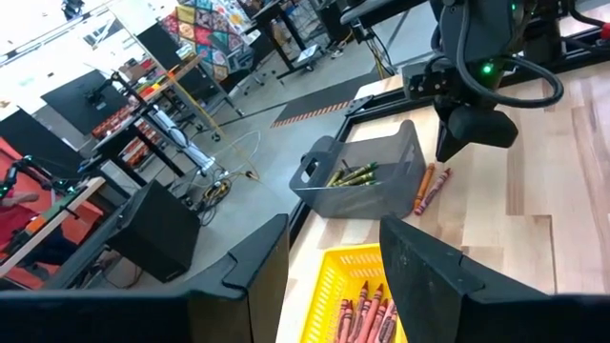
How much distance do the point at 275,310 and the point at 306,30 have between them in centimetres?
534.0

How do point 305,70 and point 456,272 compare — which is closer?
point 456,272

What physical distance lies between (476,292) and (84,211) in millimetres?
3201

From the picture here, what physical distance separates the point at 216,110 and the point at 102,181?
2.93m

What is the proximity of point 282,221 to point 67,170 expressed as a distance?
3494mm

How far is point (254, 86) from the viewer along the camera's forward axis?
17.631ft

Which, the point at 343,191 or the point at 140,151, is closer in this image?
the point at 343,191

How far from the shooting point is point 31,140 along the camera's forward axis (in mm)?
2688

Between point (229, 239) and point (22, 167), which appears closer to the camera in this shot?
point (229, 239)

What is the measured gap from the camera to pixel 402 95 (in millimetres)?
675

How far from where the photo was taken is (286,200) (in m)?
2.30

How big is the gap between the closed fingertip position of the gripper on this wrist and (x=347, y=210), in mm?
381

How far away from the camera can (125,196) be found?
273.5 cm

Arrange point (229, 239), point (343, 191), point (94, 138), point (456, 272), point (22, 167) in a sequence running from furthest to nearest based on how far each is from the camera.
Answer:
1. point (94, 138)
2. point (22, 167)
3. point (229, 239)
4. point (343, 191)
5. point (456, 272)

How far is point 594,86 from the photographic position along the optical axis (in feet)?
1.39

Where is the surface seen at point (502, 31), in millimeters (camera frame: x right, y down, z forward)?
(172, -125, 269)

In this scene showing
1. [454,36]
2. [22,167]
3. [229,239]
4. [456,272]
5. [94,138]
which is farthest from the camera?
[94,138]

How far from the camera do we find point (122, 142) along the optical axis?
9.854 feet

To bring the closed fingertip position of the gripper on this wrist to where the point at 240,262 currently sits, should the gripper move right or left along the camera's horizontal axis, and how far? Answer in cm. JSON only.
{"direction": "left", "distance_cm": 2.5}

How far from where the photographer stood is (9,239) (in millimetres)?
2413

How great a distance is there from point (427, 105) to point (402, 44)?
2801 mm

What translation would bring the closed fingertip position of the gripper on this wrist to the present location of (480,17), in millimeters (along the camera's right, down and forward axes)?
(145, -160, 165)

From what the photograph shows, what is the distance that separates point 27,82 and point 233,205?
3.29 metres

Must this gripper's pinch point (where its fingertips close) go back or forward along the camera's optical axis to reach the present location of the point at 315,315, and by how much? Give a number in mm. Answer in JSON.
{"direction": "forward", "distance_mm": 243}

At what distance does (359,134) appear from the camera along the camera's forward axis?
674 mm

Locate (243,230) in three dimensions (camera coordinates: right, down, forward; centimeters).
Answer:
(-48.2, 42.0, 232.2)

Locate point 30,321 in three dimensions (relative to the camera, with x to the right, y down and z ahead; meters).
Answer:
(-0.032, 0.017, 0.035)
